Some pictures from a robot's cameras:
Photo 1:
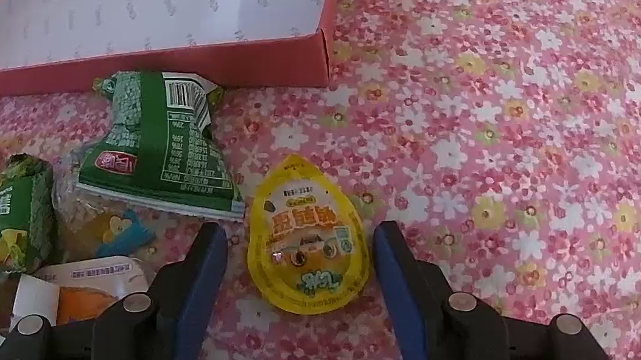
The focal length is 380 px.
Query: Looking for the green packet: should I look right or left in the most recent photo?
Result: left
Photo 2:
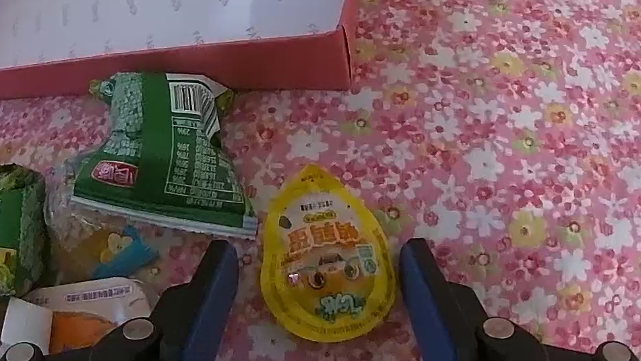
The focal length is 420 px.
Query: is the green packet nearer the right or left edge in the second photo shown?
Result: left
